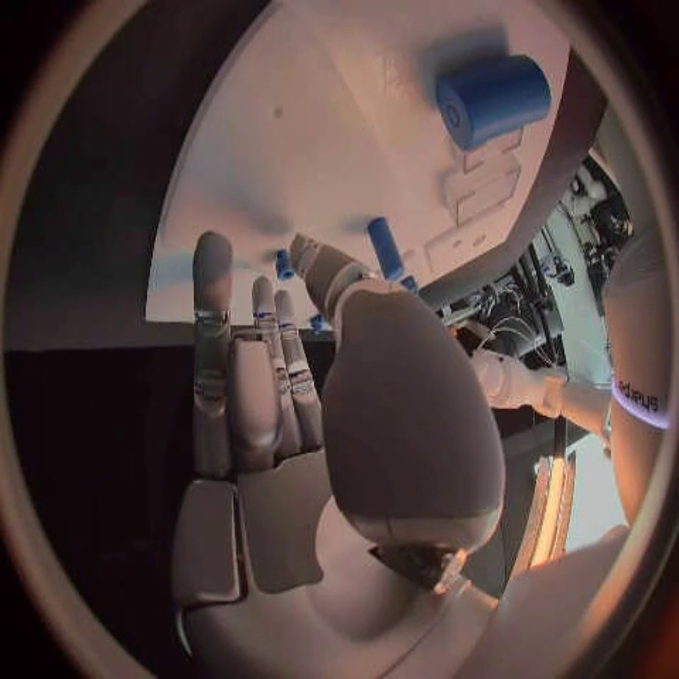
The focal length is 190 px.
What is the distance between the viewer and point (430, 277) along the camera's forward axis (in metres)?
0.32

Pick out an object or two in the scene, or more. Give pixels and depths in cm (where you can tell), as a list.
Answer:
- peg (385,248): 12.9 cm
- thick cylinder (494,101)

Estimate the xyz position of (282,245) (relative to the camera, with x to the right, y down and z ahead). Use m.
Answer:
(-0.041, -0.057, 0.137)

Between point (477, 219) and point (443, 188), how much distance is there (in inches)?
3.33

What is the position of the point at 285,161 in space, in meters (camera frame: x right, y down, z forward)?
(-0.026, -0.074, 0.082)

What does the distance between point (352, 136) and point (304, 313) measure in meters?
0.21

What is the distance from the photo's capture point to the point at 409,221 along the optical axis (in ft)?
0.52

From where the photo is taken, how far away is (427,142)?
8.9cm

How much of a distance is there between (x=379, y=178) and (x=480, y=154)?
7.6cm

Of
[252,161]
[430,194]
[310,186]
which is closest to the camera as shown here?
[252,161]

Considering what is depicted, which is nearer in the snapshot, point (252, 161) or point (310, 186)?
point (252, 161)

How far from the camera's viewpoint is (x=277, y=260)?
5.15 inches

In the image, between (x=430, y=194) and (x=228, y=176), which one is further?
(x=430, y=194)

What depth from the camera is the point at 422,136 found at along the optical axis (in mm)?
85

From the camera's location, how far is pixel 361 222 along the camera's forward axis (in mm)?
145

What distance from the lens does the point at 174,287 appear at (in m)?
0.12

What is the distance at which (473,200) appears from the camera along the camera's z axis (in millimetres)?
123

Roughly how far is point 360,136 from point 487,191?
0.12 metres
